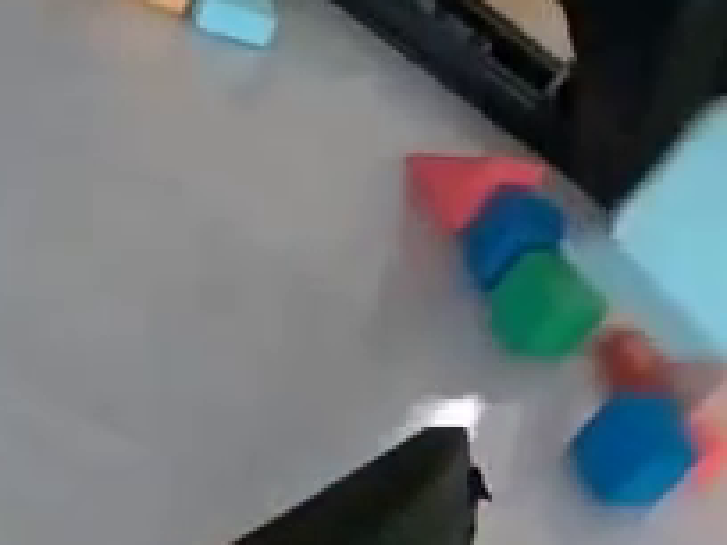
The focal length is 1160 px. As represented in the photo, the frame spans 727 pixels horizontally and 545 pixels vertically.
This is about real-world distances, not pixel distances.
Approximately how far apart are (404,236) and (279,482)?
0.141 meters

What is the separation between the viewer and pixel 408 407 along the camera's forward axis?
0.401 m

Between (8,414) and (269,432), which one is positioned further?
(269,432)

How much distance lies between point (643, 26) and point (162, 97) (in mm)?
272

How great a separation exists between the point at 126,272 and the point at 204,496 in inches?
3.24

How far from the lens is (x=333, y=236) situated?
1.464 feet

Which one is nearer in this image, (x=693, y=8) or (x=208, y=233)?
(x=693, y=8)

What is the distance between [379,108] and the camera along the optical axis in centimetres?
52.3

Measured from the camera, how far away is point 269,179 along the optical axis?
45.1cm

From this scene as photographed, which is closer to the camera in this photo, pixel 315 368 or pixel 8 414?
pixel 8 414

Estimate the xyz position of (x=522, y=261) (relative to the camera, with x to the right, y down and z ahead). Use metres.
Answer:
(0.062, -0.004, 0.445)

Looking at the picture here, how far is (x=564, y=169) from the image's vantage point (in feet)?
1.830

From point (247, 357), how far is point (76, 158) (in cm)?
8.9

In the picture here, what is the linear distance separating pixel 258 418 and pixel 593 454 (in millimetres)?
123

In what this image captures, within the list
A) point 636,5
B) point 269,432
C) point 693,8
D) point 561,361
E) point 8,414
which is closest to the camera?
point 693,8

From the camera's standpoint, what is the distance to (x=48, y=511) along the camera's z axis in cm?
31.7

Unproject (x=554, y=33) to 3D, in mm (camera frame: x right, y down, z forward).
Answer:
(105, -131, 632)

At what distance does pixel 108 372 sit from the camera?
35.6 centimetres

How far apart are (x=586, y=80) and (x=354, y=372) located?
20.5 centimetres

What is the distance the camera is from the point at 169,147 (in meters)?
0.437

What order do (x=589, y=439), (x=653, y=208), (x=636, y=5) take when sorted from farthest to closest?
1. (x=589, y=439)
2. (x=636, y=5)
3. (x=653, y=208)

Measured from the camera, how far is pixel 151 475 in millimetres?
337

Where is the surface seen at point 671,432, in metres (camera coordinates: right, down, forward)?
(0.110, 0.058, 0.402)
